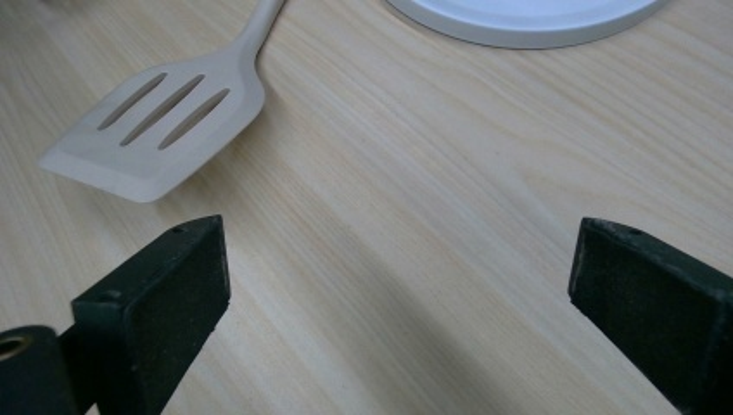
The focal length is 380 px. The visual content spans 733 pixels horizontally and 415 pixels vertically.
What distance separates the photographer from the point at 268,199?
0.190 metres

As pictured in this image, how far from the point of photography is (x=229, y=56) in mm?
207

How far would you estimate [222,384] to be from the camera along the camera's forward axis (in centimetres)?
16.1

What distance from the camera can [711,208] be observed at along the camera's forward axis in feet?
0.549

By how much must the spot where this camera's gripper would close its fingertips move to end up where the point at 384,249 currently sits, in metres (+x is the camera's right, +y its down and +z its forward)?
(0.000, 0.013, 0.063)

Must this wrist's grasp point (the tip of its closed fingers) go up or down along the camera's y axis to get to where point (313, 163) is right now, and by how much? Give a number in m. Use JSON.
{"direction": "up", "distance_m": 0.029}

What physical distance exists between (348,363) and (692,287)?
12.6 centimetres

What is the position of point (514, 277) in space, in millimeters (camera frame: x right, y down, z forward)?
(65, 31, 165)

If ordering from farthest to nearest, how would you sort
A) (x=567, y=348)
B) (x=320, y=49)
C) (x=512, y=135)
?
(x=320, y=49) → (x=512, y=135) → (x=567, y=348)

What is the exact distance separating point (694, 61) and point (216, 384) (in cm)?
28.2

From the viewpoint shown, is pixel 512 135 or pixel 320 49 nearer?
pixel 512 135

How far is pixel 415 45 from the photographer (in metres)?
0.215

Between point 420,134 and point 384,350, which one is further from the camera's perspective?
point 420,134

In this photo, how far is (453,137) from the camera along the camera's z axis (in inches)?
7.56

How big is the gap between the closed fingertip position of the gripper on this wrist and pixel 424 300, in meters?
0.065

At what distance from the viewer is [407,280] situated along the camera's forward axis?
6.65 inches

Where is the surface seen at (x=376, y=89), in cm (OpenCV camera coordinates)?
(0.6, -6.5, 20.7)

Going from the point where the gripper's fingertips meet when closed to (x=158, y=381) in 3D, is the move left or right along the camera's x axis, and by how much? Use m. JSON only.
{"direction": "left", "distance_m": 0.045}

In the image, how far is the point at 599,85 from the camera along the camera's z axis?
0.195 meters

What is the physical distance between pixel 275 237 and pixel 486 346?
10.7 cm

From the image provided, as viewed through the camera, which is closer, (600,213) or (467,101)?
(600,213)

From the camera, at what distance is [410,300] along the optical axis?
166 millimetres

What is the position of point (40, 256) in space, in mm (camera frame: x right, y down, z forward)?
(-168, 26, 192)

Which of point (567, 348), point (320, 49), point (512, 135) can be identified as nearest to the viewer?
point (567, 348)

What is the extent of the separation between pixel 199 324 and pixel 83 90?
0.743ft

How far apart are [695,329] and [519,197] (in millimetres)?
116

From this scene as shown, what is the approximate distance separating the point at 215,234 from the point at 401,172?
11.8cm
